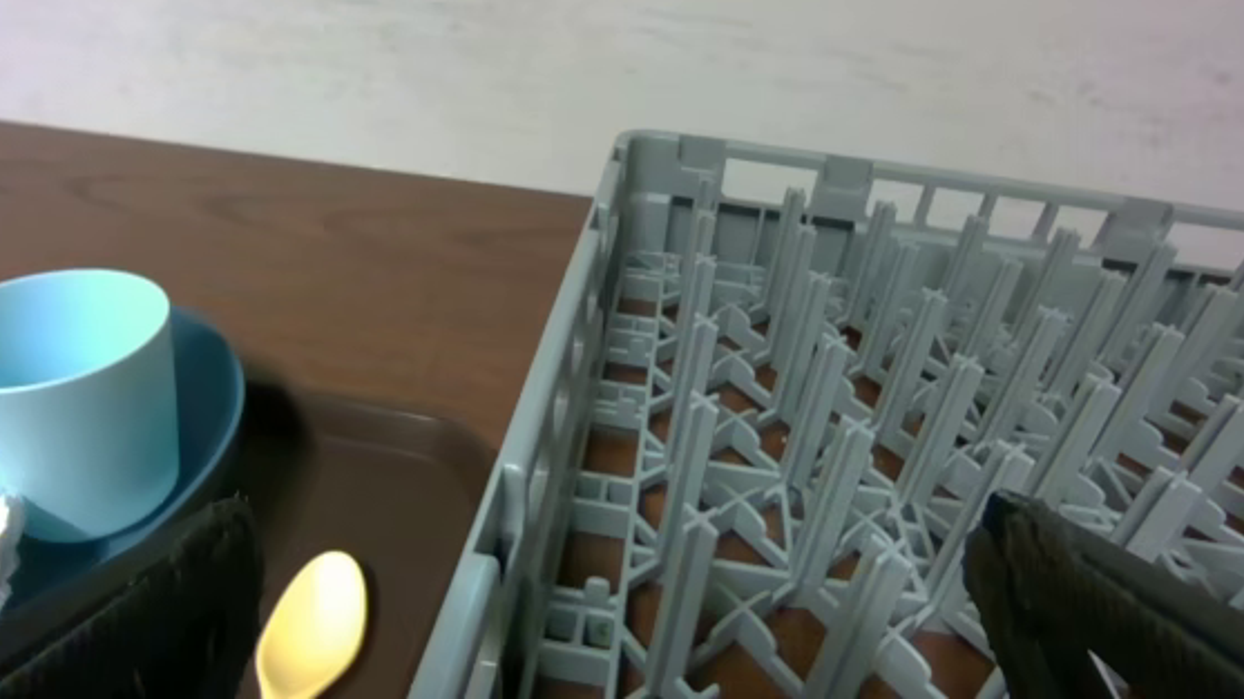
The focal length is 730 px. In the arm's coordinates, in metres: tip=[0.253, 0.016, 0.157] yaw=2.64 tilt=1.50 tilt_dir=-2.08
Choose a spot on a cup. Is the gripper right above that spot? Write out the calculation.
Cup: pixel (36, 362)
Where the gripper would land: below the picture
Gap right in the picture ≈ -0.211 m
Gap up in the picture ≈ 0.159 m
Picture right, in the arm's axes = (cos(yaw), sin(yaw)) = (cos(2.64), sin(2.64)) = (-0.877, 0.481)
Picture up, in the arm's axes = (-sin(yaw), cos(yaw)) = (-0.481, -0.877)
Move = gap right · picture right + gap up · picture up = -0.211 · (-0.877, 0.481) + 0.159 · (-0.481, -0.877) = (0.109, -0.241) m
Goal = tip + move = (0.253, 0.016) + (0.109, -0.241) = (0.362, -0.225) m
Length of the move = √(0.109² + (-0.241)²) = 0.265 m
Lined up (within 0.02 m)? 0.265 ≥ 0.02, so no
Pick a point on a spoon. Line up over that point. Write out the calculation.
Spoon: pixel (309, 642)
Where the gripper would land: below the picture
Gap right in the picture ≈ -0.089 m
Gap up in the picture ≈ 0.089 m
Picture right, in the arm's axes = (cos(yaw), sin(yaw)) = (cos(2.64), sin(2.64)) = (-0.877, 0.481)
Picture up, in the arm's axes = (-sin(yaw), cos(yaw)) = (-0.481, -0.877)
Move = gap right · picture right + gap up · picture up = -0.089 · (-0.877, 0.481) + 0.089 · (-0.481, -0.877) = (0.035, -0.121) m
Goal = tip + move = (0.253, 0.016) + (0.035, -0.121) = (0.288, -0.105) m
Length of the move = √(0.035² + (-0.121)²) = 0.126 m
Already lined up (within 0.02 m)? 0.126 ≥ 0.02, so no
